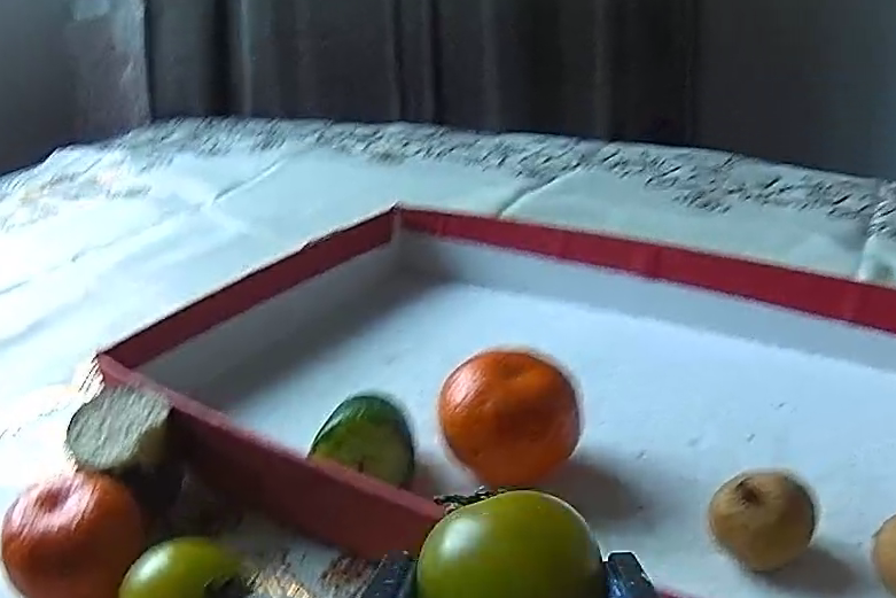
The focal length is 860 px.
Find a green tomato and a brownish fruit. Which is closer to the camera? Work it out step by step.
Green tomato: at (169, 590), depth ≈ 18.8 cm
Brownish fruit: at (761, 513), depth ≈ 21.5 cm
Comparison: 18.8 < 21.5
Closer: green tomato
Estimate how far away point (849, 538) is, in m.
0.236
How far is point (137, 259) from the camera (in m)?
0.455
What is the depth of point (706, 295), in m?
0.346
